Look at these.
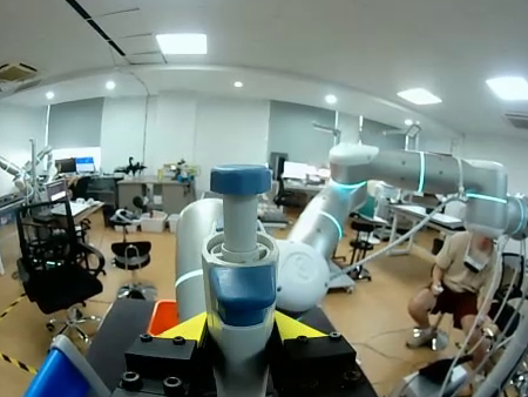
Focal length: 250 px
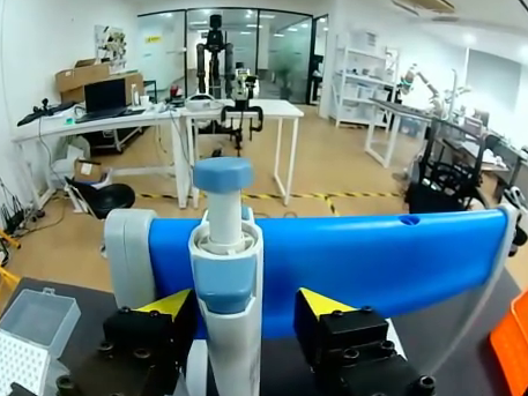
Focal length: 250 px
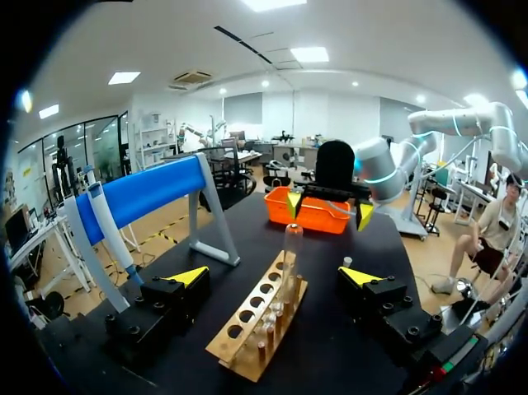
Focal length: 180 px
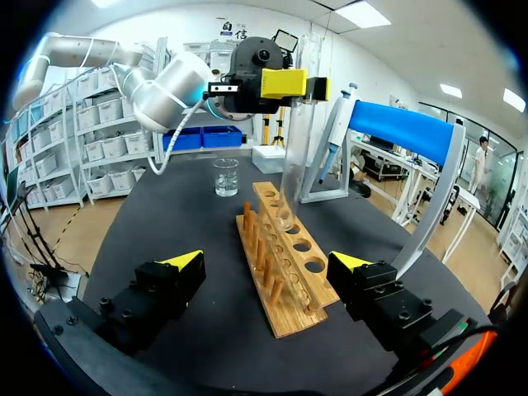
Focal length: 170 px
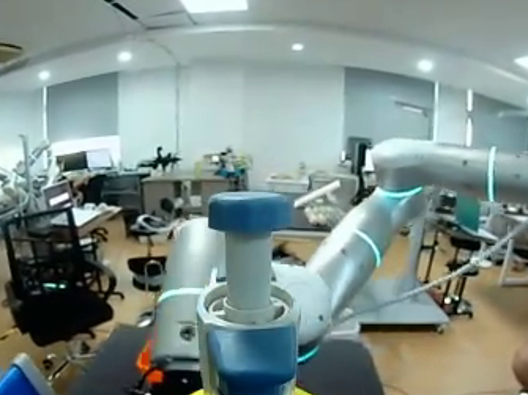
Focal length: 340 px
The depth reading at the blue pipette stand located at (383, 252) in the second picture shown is 0.12 m.
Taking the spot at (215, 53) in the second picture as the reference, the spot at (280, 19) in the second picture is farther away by 1.93 m.
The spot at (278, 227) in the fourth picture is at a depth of 0.21 m.
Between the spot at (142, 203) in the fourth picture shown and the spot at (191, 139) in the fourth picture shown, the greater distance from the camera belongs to the spot at (191, 139) in the fourth picture shown.
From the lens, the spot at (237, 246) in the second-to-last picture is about 0.29 m away.
